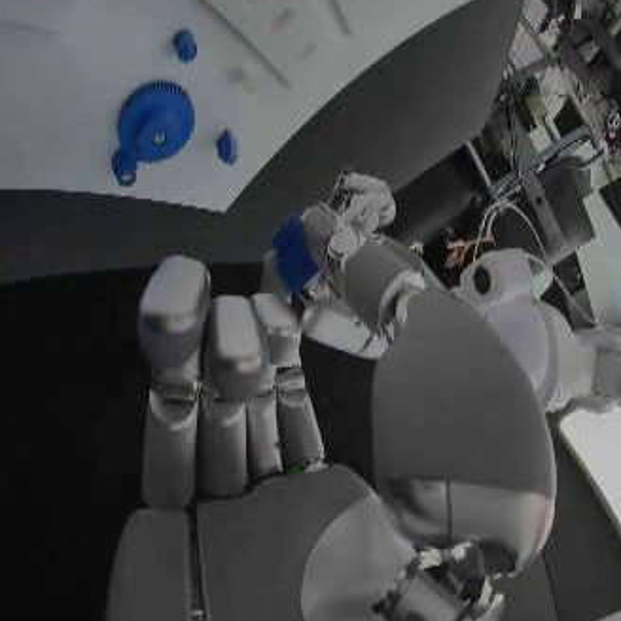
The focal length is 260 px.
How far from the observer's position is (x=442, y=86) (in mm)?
292

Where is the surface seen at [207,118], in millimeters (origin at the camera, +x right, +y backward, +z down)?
(-92, -191, -135)

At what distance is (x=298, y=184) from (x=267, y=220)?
0.086 m

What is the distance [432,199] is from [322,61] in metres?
1.304

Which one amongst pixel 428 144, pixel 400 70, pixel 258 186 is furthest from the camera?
pixel 428 144

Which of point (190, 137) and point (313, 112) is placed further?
point (313, 112)

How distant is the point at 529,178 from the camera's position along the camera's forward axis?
88.5cm

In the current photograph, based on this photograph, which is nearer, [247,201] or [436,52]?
[436,52]

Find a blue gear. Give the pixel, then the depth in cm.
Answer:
(156,124), 14.7 cm

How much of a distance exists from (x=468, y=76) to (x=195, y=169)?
399 mm

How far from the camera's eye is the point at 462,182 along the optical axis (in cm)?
113.7

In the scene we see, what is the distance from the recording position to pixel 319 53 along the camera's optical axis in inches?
7.15

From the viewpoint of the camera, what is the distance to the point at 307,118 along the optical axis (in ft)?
0.849

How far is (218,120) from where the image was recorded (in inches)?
7.89

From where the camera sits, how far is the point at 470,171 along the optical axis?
1.089 m

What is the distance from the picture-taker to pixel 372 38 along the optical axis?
0.186 m

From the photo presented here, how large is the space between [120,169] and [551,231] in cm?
142.2

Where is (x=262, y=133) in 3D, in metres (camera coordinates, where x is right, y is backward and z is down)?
(-0.052, -0.246, -0.150)
